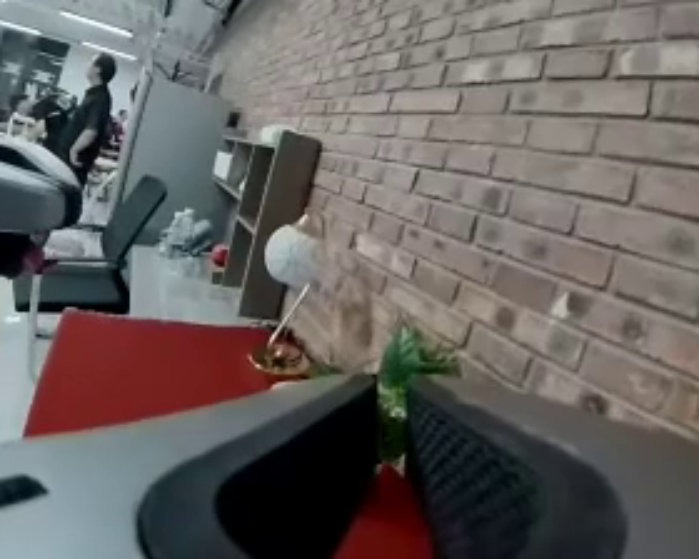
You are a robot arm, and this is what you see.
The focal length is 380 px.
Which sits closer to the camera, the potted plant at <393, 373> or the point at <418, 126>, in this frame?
the potted plant at <393, 373>

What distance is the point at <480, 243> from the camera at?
61.2 cm

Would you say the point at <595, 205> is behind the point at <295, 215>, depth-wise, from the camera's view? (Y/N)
N

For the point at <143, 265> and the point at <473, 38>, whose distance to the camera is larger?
the point at <143, 265>

